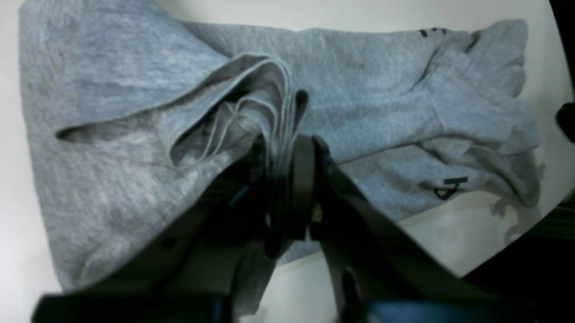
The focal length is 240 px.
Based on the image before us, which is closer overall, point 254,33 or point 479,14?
point 254,33

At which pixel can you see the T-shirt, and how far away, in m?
[382, 112], 0.233 m

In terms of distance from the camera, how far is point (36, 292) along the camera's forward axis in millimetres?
135

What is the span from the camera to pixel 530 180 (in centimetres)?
32.8

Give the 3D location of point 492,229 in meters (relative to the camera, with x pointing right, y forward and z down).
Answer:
(0.274, 0.331, 0.090)

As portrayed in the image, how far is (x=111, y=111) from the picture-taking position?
125 millimetres

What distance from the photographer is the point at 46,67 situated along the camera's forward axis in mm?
122

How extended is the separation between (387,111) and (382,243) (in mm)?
200

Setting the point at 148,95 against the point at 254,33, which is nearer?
the point at 148,95

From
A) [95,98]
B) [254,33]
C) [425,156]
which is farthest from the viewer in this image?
[425,156]

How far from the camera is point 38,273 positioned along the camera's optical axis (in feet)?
0.44

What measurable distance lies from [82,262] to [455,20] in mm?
439

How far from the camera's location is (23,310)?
0.13m

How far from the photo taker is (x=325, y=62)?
21.8 centimetres

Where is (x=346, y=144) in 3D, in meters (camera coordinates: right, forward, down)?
(0.048, 0.215, -0.017)

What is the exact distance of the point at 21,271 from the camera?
0.13 m

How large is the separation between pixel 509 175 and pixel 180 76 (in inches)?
15.18

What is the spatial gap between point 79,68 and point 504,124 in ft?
1.30
